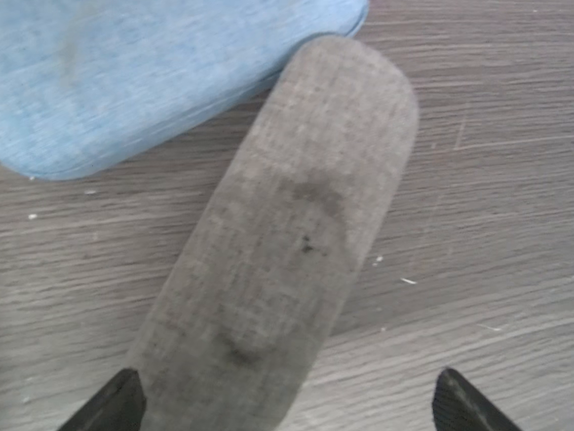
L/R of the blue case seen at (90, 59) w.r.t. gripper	left
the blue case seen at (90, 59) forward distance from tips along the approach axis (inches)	2.0
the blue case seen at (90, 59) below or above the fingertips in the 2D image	above
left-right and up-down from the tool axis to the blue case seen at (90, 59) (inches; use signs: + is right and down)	[-2.6, -2.9]
